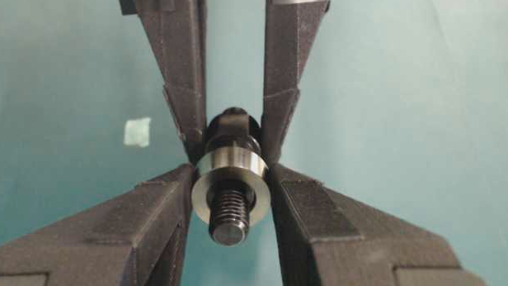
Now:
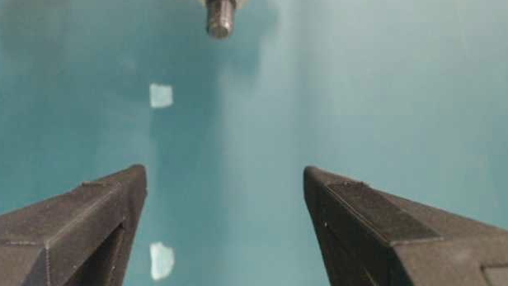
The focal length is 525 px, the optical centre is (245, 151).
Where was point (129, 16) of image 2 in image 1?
[91, 203]
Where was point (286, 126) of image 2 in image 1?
out of view
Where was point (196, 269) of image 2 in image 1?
out of view
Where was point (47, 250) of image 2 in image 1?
on the gripper
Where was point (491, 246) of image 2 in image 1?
on the gripper
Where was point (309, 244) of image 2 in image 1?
out of view
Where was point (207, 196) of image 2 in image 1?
out of view
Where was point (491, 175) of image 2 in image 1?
out of view
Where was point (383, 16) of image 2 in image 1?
[417, 220]
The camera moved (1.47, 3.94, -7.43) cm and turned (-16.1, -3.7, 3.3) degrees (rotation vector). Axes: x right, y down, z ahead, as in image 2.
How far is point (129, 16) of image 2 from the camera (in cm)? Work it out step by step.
Match in image 1: (91, 203)
Lens distortion: small
Corrected for the turn = (91, 203) rotated by (16.1, 3.7, -3.3) degrees = (125, 62)
Disparity in y = 62 − 16 = 46 px
Pixels from centre = 62 − 151 = -89 px
Depth = (focal length × move down − pixels from centre × move ahead) ÷ disparity = (525 × 3.94 − (-89) × (-7.43)) ÷ 46 = (2068.5 − 661.27) ÷ 46 = 1407.23 ÷ 46 = 30.6 cm
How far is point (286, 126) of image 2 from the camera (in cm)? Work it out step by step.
Match in image 1: out of view, so can't triangulate
Estimated depth ≈ 29.4 cm
